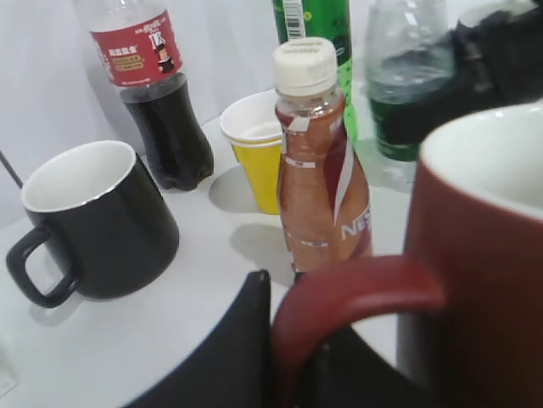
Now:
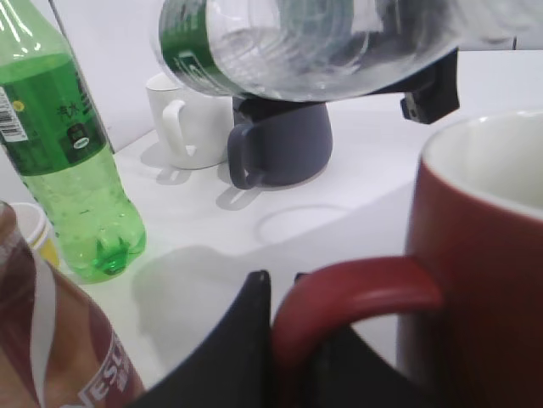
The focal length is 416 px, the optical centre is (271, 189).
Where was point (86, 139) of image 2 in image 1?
[343, 49]
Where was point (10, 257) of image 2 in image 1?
[340, 124]
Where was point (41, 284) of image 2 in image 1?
[348, 146]
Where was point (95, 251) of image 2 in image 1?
hidden
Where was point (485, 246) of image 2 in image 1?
on the gripper
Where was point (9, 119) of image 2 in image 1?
[297, 26]
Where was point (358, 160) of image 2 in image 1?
out of view
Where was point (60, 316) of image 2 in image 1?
[353, 170]
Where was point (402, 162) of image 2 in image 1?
out of view
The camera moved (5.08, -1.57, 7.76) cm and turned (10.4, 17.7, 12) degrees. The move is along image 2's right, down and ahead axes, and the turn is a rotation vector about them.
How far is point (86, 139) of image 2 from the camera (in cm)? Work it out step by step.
Same point in image 1: (343, 49)
Lens distortion: small
Corrected for the turn = (343, 49) rotated by (-10.4, -17.7, -12) degrees = (192, 131)
Shift in x = 192 - 86 = 106 px
Pixels from centre = 192 - 271 = -79 px
Depth = (focal length * move right - pixels from centre * move ahead) / shift = (416 * 5.08 - (-79) * 7.76) / 106 = (2113.28 - (-613.04)) / 106 = 2726.32 / 106 = 25.7 cm
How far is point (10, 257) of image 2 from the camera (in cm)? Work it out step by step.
Same point in image 1: (340, 124)
Lens distortion: small
Corrected for the turn = (340, 124) rotated by (-10.4, -17.7, -12) degrees = (204, 201)
Shift in x = 204 - 10 = 194 px
Pixels from centre = 204 - 271 = -67 px
Depth = (focal length * move right - pixels from centre * move ahead) / shift = (416 * 5.08 - (-67) * 7.76) / 194 = (2113.28 - (-519.92)) / 194 = 2633.2 / 194 = 13.6 cm
